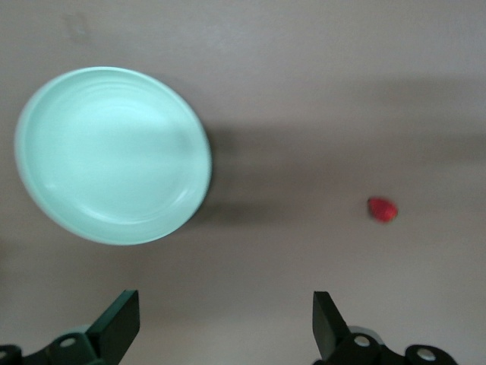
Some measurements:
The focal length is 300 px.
Which way should the end effector shift to line up with the mint-green plate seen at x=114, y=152, left or right?

left

Per the end effector's camera, does it need to go up or down to point at the mint-green plate?

up

would 9.6 centimeters of forward travel leave the gripper short of the mint-green plate

yes

